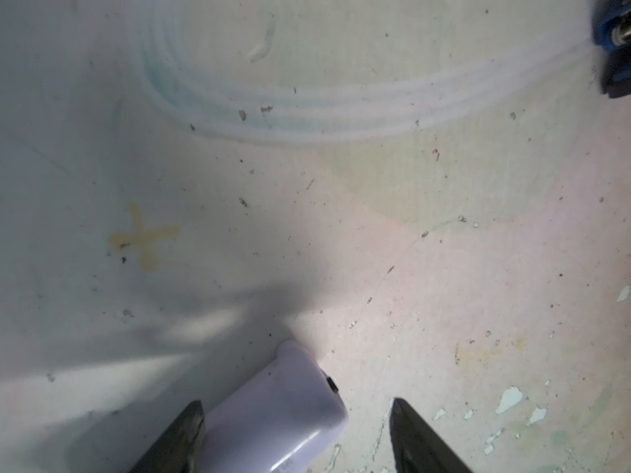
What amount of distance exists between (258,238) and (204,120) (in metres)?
0.04

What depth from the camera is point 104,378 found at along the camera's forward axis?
3.88 inches

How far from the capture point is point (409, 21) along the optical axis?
0.11m

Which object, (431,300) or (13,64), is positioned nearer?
(13,64)

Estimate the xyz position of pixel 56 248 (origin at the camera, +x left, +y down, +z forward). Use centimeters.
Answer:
(9.1, 0.4, 8.6)

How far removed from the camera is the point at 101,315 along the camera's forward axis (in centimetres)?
9.4

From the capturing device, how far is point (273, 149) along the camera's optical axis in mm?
103

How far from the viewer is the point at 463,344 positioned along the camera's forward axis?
0.15 m

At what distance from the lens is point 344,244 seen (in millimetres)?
120

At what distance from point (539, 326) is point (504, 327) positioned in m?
0.03

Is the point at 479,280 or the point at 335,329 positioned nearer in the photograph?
the point at 335,329

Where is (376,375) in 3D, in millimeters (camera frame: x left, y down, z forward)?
(-32, 69, 140)

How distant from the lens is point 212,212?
0.329ft

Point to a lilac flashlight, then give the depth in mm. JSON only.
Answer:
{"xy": [275, 413], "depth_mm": 90}

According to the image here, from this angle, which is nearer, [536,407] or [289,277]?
[289,277]

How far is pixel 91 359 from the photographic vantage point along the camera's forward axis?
3.77 inches

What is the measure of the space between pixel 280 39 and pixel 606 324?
25.8 centimetres

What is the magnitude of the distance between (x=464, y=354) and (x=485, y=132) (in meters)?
0.11
